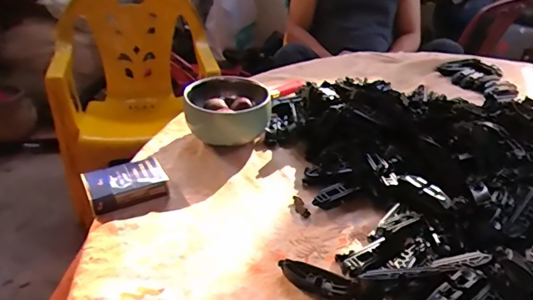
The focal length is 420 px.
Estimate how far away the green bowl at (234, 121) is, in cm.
59.5
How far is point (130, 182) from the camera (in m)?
0.483
